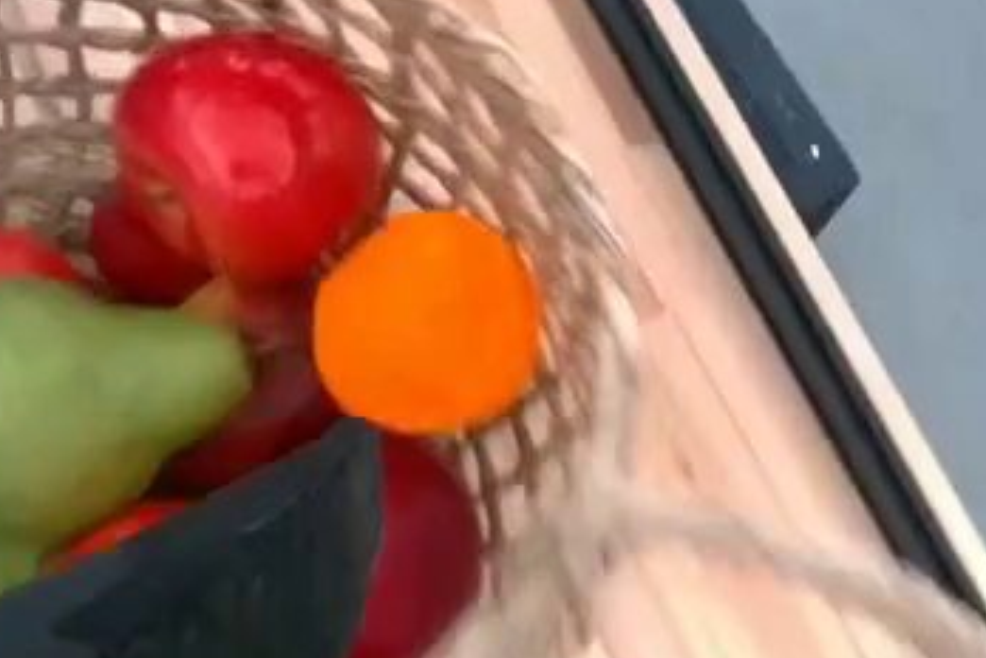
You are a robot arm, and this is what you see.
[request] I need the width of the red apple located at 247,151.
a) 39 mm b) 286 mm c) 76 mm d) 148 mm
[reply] c
